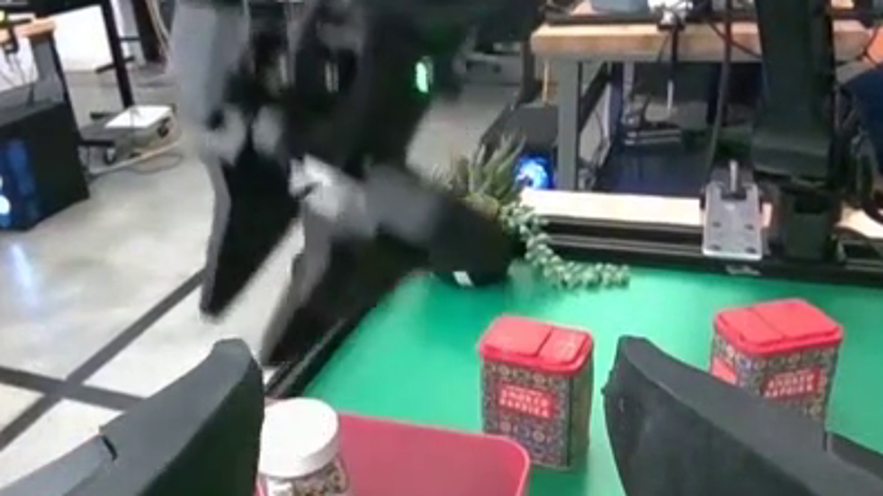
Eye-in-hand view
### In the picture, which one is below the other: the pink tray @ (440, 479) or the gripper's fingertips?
the pink tray @ (440, 479)

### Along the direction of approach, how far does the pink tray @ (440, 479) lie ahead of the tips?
about 10.5 inches

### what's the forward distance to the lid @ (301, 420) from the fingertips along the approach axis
about 9.2 inches

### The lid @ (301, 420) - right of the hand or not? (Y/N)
N

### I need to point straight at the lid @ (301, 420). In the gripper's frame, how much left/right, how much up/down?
1.7 inches to the left, 6.3 inches down

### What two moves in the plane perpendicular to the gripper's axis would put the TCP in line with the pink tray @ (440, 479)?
1.4 inches to the right, 8.8 inches down

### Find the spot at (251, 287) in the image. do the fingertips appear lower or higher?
lower

